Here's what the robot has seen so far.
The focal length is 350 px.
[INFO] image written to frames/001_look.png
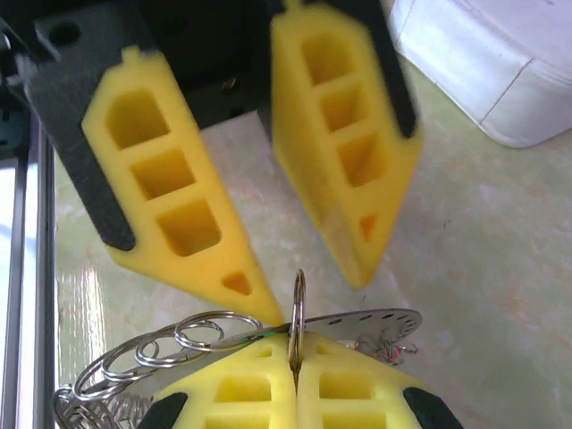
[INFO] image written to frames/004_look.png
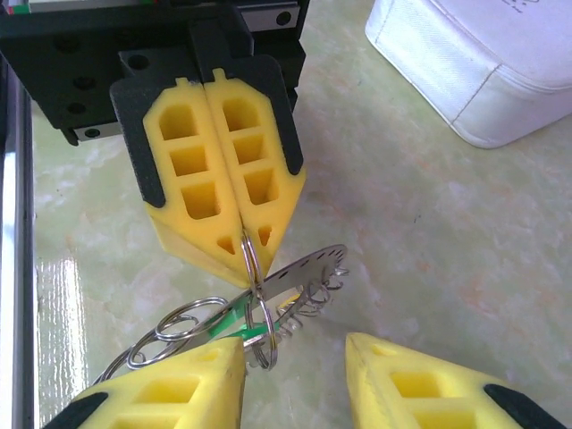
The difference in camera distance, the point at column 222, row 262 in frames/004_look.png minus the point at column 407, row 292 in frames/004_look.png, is -20cm.
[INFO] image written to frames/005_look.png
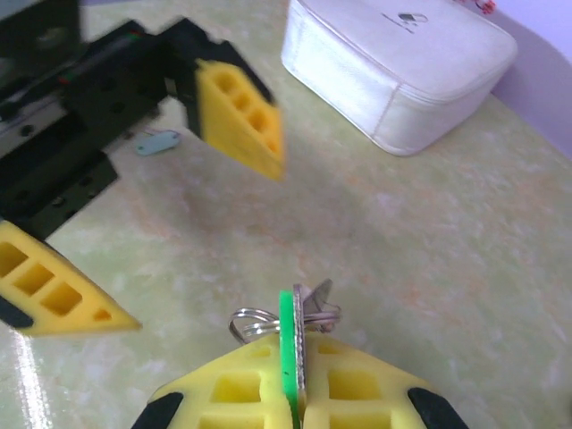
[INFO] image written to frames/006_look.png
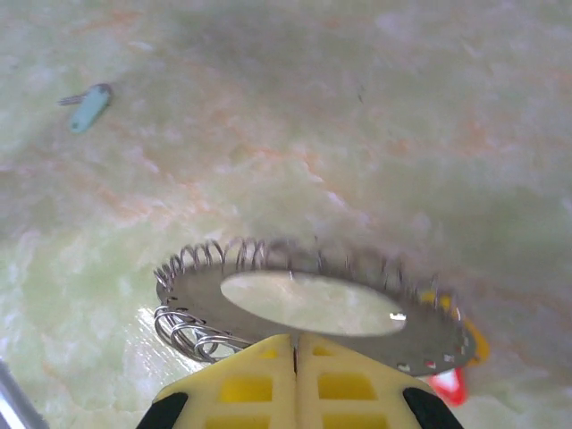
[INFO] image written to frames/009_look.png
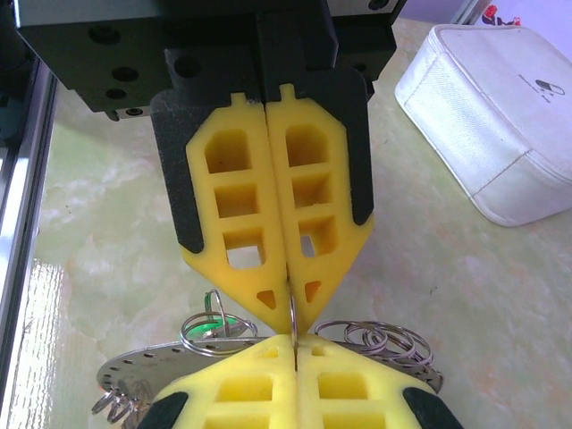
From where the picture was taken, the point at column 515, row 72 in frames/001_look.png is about 33cm away.
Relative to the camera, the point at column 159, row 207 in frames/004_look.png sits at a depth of 10cm.
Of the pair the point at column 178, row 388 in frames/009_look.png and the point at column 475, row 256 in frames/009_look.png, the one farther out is the point at column 475, row 256 in frames/009_look.png.
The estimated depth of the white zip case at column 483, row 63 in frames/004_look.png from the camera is 35cm.
